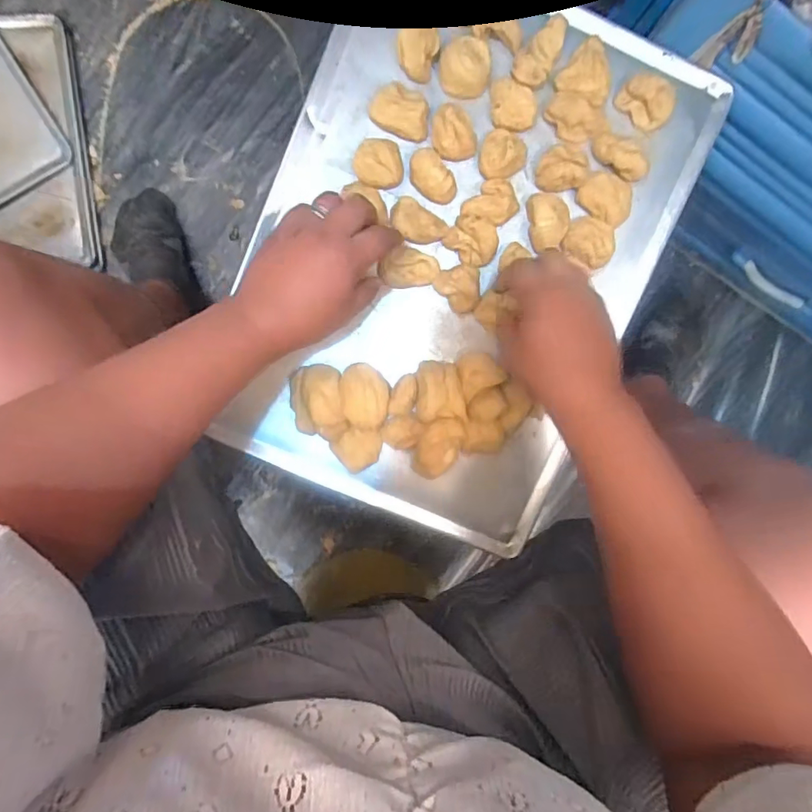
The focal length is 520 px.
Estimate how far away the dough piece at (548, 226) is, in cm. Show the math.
Edge pixels: (544, 192), (544, 252)
Physical span ≈ 5.1 cm
Apparent span = 252 - 192 = 60 px
Distance from the camera = focal length · physical span / apparent span = 520 · 5.1 / 60 = 44.2 cm
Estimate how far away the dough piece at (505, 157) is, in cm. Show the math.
Edge pixels: (501, 128), (501, 179)
Physical span ≈ 4.2 cm
Apparent span = 179 - 128 = 51 px
Distance from the camera = focal length · physical span / apparent span = 520 · 4.2 / 51 = 42.8 cm
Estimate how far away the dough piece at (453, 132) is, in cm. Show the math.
Edge pixels: (453, 103), (454, 162)
Physical span ≈ 4.8 cm
Apparent span = √((454 - 453)² + (162 - 103)²) = 59 px
Distance from the camera = focal length · physical span / apparent span = 520 · 4.8 / 59 = 42.3 cm
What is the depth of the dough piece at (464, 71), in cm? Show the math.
Edge pixels: (464, 35), (464, 99)
Physical span ≈ 5.2 cm
Apparent span = 99 - 35 = 64 px
Distance from the camera = focal length · physical span / apparent span = 520 · 5.2 / 64 = 42.2 cm
